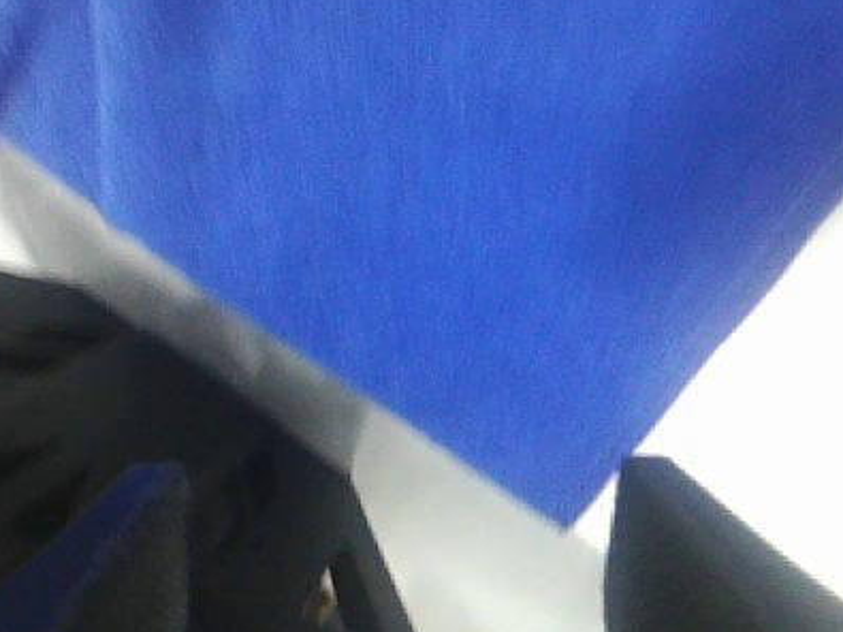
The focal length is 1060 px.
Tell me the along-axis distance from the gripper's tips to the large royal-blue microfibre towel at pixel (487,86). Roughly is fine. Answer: 0.07 m.
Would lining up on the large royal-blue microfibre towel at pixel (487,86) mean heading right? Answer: Yes.
